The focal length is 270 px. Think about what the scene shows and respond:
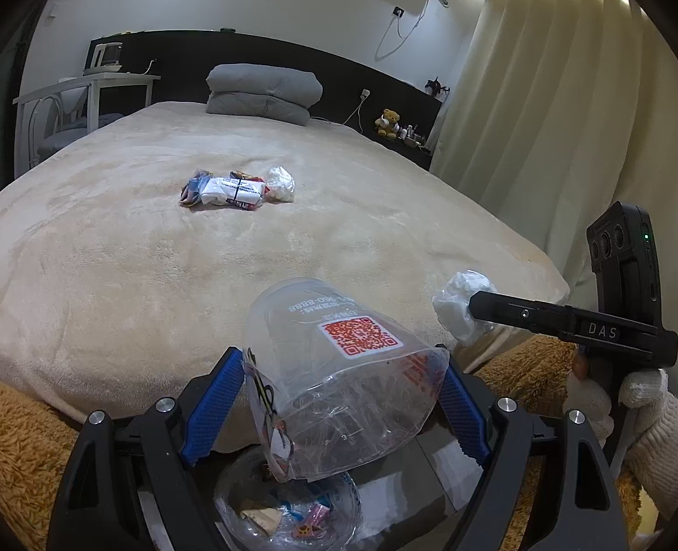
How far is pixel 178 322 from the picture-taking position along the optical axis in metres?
0.194

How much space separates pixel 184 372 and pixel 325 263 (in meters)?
0.191

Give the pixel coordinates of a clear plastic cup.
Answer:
(337,373)

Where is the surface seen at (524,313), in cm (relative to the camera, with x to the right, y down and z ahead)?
(11.4, 2.2, 13.7)

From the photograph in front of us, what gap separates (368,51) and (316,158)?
1.821 metres

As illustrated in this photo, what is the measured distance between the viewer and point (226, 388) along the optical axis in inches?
3.66

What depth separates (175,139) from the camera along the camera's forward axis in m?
0.564

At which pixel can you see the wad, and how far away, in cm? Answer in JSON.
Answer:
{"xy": [462, 303], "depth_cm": 17.2}

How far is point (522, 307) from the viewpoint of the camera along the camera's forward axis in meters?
0.139

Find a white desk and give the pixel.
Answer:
(93, 108)

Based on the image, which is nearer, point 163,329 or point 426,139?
point 163,329

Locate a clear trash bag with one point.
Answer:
[288,509]

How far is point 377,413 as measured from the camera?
0.090 m

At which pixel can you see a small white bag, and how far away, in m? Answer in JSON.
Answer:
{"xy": [280, 184], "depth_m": 0.383}

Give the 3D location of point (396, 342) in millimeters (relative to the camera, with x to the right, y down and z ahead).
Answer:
(20, 23, 89)

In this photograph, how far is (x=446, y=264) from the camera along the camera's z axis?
0.410 metres

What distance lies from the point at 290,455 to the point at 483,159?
2.091 metres

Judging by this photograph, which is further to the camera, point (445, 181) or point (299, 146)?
point (445, 181)

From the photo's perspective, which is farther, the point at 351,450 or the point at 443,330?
the point at 443,330

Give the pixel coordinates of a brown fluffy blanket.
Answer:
(16, 448)

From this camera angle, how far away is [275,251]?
292 mm

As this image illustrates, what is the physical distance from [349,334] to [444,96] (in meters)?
2.810

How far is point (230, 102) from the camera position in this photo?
1.213 m
